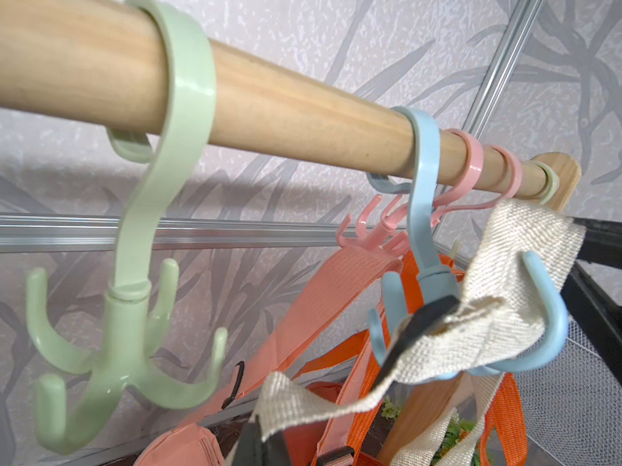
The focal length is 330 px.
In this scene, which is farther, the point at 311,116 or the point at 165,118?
the point at 311,116

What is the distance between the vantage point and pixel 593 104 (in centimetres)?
65.6

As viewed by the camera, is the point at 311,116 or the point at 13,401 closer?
the point at 311,116

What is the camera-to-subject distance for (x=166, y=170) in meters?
0.088

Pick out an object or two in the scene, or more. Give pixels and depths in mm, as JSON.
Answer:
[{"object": "pale blue hook", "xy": [422, 183], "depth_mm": 162}]

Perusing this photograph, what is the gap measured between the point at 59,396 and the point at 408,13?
0.629 m

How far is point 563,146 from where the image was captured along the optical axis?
2.239 feet

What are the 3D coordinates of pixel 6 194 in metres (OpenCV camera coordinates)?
(-0.317, -0.038, 0.302)

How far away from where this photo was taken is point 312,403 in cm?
9.5

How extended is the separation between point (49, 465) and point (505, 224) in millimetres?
668

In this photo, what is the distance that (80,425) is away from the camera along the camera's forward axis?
9.8cm

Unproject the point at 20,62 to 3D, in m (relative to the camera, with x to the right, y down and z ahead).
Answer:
(-0.060, -0.033, 0.062)

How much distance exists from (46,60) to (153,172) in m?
0.032

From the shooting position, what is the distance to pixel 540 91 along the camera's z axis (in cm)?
71.0

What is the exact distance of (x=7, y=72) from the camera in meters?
0.062

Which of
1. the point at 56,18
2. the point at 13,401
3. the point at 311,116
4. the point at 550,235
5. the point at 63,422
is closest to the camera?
the point at 56,18

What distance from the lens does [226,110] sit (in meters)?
0.097

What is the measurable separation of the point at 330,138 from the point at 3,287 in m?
0.421
